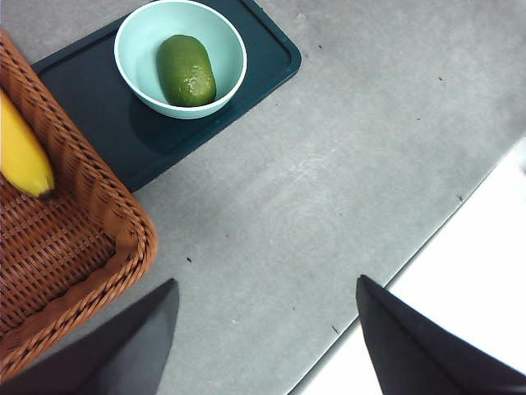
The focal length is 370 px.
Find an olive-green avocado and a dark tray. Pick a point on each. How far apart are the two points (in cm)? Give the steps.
Olive-green avocado: pixel (186, 69), depth ≈ 36.4 cm
Dark tray: pixel (99, 123), depth ≈ 37.6 cm
Offset in the image plane ≈ 10.3 cm
Depth offset = 37.6 - 36.4 = 1.2 cm
Distance = √(offset in the image plane² + depth offset²) = √(10.3² + 1.2²) = 10.4 cm
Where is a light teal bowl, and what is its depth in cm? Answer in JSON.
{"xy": [137, 69], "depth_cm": 37.6}
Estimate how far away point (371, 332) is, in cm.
10.8
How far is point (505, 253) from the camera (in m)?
0.439
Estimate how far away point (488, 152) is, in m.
0.477
